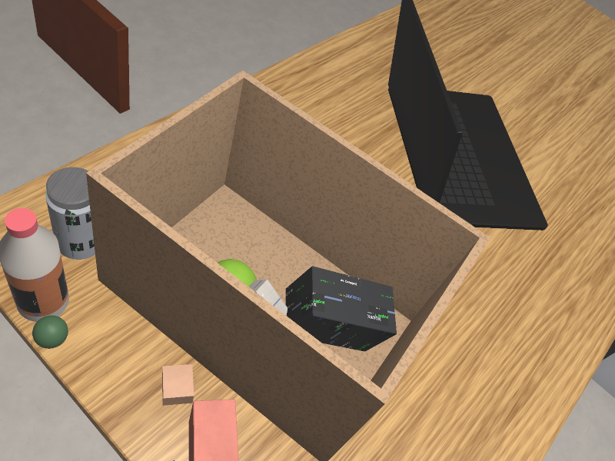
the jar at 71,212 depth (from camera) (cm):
69
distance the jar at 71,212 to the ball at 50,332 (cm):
14
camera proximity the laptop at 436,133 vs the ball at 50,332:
ball
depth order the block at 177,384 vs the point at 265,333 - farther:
block at 177,384
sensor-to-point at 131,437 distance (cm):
66
